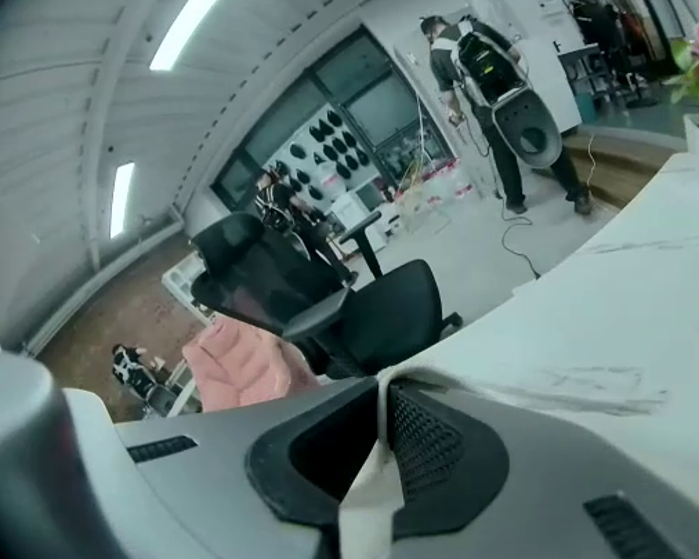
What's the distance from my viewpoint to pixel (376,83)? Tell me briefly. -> 2.06 meters or so.
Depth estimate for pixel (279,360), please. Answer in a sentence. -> It's about 0.97 meters away.
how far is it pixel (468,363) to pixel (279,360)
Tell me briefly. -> Roughly 0.99 meters in a straight line.
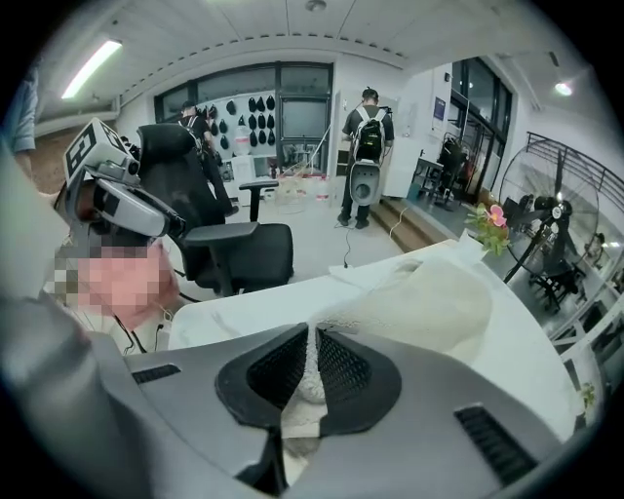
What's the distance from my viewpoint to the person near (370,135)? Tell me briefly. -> 1.22 meters or so.
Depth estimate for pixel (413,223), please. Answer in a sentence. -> It's about 1.73 meters away.
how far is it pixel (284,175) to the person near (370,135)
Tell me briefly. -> Roughly 1.55 meters in a straight line.
